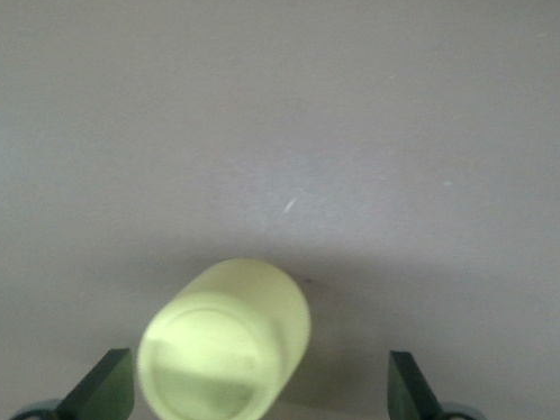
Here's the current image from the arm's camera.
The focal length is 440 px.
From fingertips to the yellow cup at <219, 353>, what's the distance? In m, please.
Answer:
My estimate: 0.017m.
